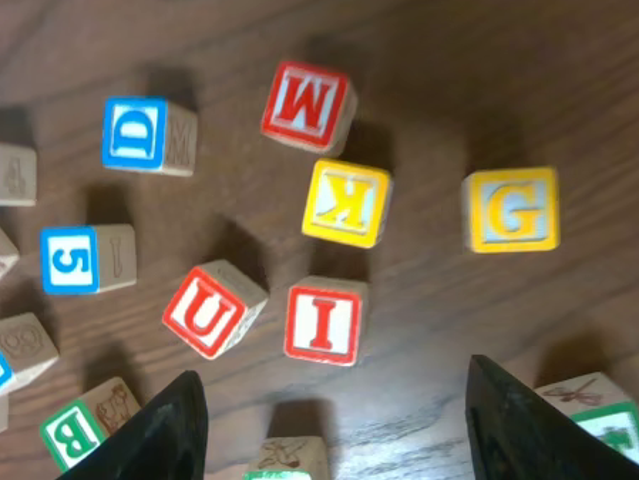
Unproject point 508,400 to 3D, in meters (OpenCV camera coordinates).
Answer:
(0.031, 0.026, 0.074)

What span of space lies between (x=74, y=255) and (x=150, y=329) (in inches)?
2.13

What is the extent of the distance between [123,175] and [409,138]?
0.478 feet

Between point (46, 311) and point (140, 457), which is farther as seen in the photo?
point (46, 311)

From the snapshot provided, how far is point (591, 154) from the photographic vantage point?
0.193m

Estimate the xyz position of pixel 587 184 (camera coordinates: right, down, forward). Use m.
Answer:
(0.114, -0.024, 0.194)

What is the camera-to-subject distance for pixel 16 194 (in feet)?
0.776

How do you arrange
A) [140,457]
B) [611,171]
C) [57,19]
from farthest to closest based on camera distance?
1. [57,19]
2. [611,171]
3. [140,457]

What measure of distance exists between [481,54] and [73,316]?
24.2 cm

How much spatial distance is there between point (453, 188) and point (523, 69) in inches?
2.32

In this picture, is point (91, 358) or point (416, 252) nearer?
point (416, 252)

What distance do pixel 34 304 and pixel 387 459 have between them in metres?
0.203

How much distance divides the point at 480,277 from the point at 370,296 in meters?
0.050

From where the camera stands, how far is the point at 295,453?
208 mm

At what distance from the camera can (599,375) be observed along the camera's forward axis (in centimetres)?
19.1

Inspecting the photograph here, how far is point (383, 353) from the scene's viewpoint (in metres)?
0.215

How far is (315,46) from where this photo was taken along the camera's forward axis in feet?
0.705

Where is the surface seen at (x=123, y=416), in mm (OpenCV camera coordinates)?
(-97, 88, 229)

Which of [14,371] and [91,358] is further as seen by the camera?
[91,358]

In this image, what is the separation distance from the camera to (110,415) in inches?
8.80

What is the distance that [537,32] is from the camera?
0.195 m

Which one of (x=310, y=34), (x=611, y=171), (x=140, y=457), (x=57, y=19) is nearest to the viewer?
(x=140, y=457)

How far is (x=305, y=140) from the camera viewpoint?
0.186 metres
